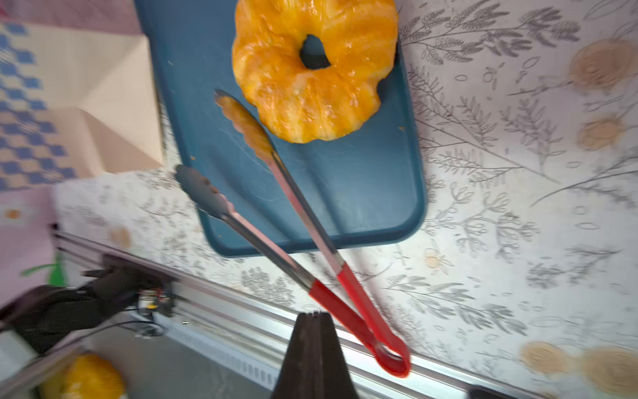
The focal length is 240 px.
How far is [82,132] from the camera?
248mm

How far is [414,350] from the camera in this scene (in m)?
0.24

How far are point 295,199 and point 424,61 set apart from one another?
0.15 m

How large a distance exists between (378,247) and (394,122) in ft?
0.36

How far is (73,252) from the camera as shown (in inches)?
19.14

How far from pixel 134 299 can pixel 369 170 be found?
43.1cm

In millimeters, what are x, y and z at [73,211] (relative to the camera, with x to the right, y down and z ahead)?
(-499, 22, 452)

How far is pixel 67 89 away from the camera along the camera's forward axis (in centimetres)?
23.3

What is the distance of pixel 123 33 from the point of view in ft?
0.98

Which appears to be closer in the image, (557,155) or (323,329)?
(323,329)

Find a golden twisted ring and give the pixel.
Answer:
[314,68]

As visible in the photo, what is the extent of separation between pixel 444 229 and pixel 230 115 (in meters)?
0.21

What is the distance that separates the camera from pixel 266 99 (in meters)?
0.18

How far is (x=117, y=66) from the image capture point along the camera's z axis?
26.3 cm

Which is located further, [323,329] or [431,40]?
[431,40]

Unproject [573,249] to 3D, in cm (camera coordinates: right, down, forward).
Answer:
(18.4, 3.3, 18.0)

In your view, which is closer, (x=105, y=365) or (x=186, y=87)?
(x=186, y=87)

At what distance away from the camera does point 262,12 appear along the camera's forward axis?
0.589 feet
